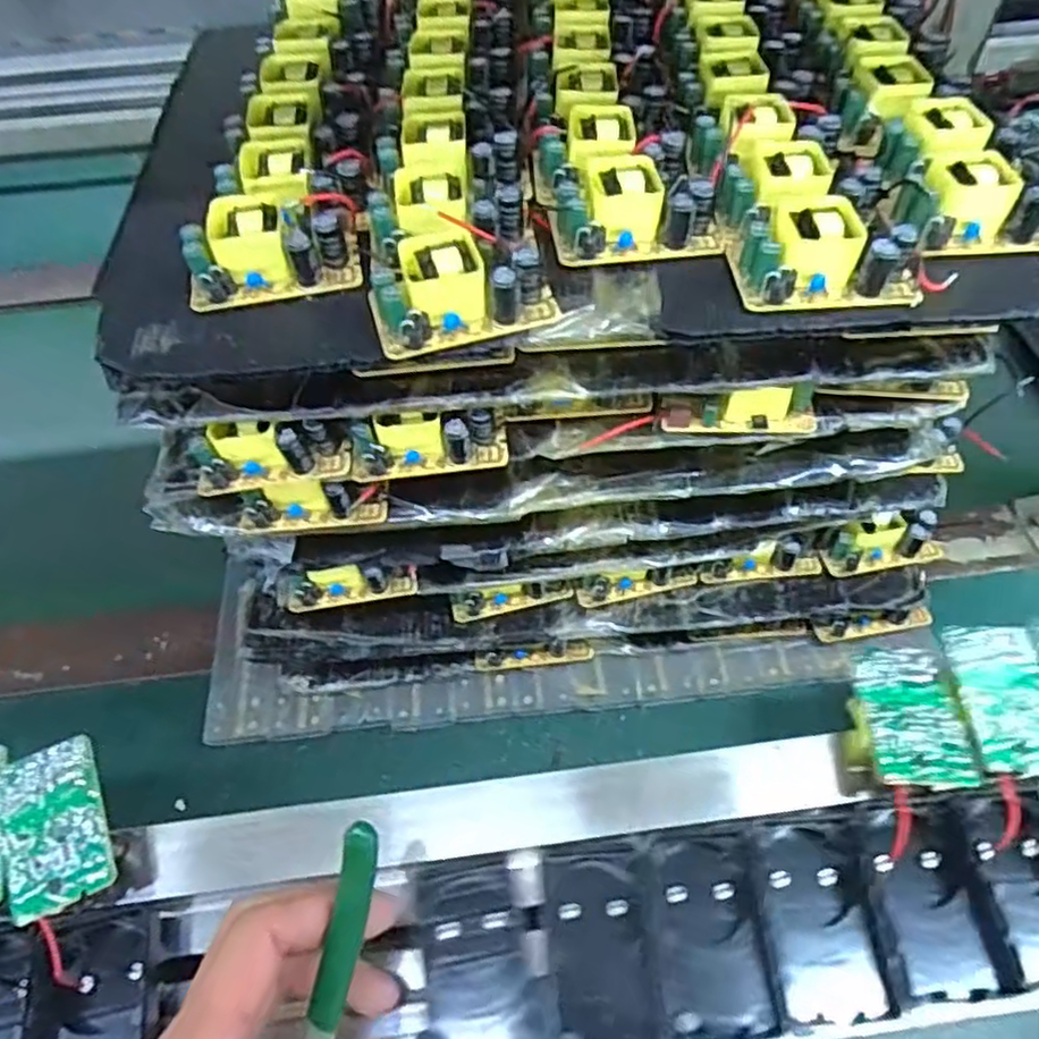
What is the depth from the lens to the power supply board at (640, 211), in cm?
29.2
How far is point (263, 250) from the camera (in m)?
0.275
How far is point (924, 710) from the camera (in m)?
0.311
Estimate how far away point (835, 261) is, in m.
0.265
